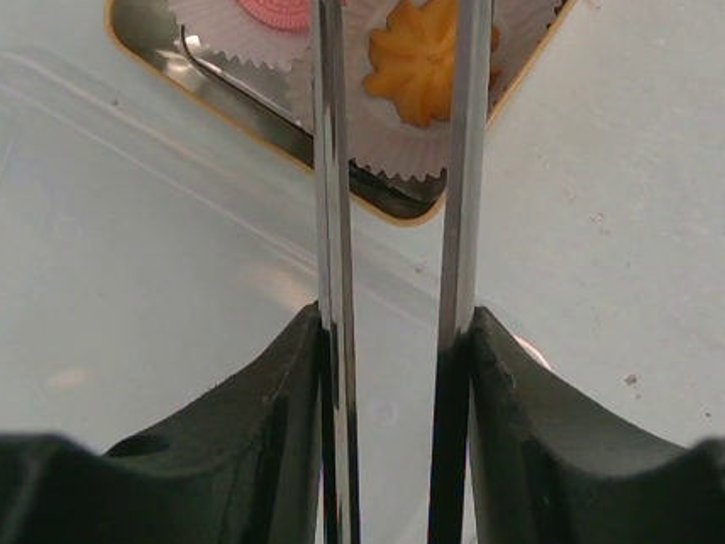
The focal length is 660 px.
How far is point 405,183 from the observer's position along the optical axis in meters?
0.202

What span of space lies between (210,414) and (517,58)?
0.479ft

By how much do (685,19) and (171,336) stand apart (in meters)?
0.219

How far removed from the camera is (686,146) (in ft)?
0.699

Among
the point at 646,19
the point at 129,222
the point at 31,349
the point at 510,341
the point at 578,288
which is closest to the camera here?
the point at 510,341

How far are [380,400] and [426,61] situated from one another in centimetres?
12.7

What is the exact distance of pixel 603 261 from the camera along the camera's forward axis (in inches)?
8.97

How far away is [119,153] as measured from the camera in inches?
10.03

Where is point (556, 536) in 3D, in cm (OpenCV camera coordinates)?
(1.8, 2.5, 6.2)

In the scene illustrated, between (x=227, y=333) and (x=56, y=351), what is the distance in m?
0.076

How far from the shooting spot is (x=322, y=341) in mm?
131

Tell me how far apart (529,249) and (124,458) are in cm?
18.4

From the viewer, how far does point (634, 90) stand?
0.696ft

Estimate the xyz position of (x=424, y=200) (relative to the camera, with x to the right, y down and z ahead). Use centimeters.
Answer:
(1.8, -2.1, 19.4)

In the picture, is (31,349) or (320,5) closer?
(320,5)

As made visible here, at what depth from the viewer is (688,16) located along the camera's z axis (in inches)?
8.00

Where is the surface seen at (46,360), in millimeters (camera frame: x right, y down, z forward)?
(-131, 36, 284)

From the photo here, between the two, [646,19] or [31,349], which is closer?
[646,19]

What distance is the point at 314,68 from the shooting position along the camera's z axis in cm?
21.2

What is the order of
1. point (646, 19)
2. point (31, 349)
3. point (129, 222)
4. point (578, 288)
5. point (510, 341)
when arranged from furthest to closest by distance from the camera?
point (31, 349), point (129, 222), point (578, 288), point (646, 19), point (510, 341)

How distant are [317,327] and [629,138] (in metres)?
0.141

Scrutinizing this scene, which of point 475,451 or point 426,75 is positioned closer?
point 475,451

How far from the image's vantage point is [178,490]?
0.053 metres
